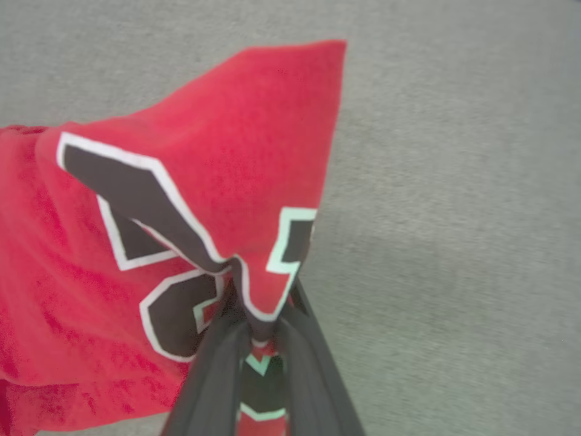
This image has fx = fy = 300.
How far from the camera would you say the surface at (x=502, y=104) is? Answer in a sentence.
The surface at (x=502, y=104) has a depth from the camera of 206 millimeters.
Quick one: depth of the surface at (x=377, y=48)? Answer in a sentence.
As far as I can tell, the surface at (x=377, y=48) is 206 millimeters from the camera.
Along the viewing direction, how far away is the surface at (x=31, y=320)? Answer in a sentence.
From the viewpoint of this photo, the surface at (x=31, y=320) is 99 millimeters away.
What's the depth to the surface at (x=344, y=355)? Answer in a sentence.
Along the camera's viewing axis, the surface at (x=344, y=355) is 177 millimeters out.
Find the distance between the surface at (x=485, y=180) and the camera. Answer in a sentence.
The surface at (x=485, y=180) sits 200 millimeters from the camera.
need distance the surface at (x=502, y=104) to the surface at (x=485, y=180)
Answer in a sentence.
The surface at (x=502, y=104) and the surface at (x=485, y=180) sit about 53 millimeters from each other.
